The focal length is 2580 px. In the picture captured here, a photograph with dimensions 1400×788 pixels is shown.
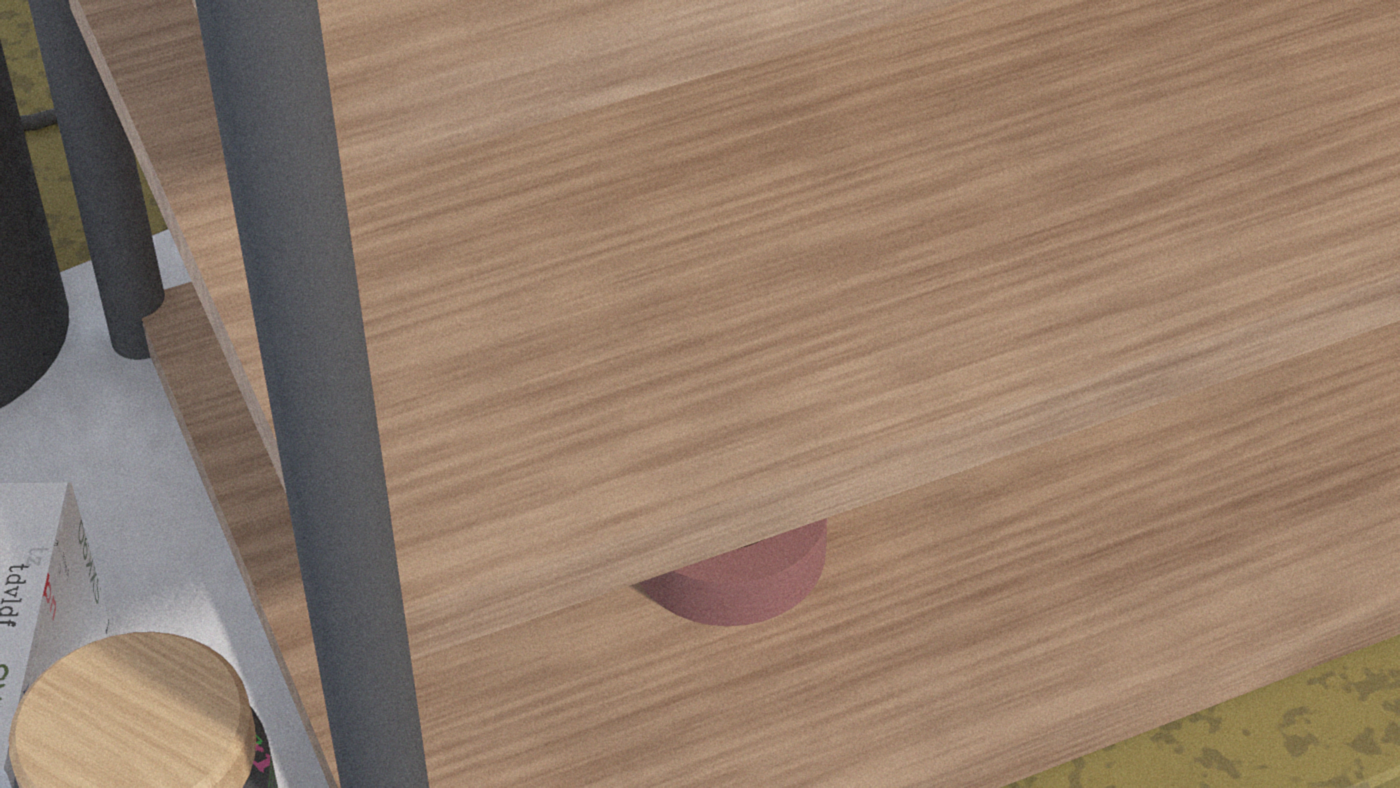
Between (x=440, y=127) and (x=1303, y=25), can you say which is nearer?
(x=440, y=127)

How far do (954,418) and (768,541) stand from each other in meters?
0.143

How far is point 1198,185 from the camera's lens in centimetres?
64.3

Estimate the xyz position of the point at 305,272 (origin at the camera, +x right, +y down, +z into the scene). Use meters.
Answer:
(-0.071, -0.022, 0.461)

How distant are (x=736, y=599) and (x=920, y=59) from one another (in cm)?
15.8

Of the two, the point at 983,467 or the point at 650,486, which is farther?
the point at 983,467

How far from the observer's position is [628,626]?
0.726 m

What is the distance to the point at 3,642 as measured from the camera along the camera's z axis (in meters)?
0.667

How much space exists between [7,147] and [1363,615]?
0.418m

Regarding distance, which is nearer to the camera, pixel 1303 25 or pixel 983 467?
pixel 1303 25

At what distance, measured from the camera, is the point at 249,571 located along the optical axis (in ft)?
2.429

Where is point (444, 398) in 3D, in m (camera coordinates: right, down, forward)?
(-0.059, 0.001, 0.594)

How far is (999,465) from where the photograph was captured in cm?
76.7

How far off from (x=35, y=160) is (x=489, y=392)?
1.185 ft

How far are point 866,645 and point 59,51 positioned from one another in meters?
0.284

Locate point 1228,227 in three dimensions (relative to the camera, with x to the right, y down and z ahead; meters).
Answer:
(0.130, -0.041, 0.633)

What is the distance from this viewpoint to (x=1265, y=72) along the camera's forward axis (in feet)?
2.211

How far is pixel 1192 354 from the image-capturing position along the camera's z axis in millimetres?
608

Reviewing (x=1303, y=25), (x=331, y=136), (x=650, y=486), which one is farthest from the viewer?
(x=1303, y=25)

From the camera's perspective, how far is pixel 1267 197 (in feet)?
2.100

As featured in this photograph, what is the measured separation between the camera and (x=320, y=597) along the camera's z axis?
20.80 inches

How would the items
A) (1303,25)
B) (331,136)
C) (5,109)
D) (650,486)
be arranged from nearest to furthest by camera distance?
(331,136) < (650,486) < (1303,25) < (5,109)

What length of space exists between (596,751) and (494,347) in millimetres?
142
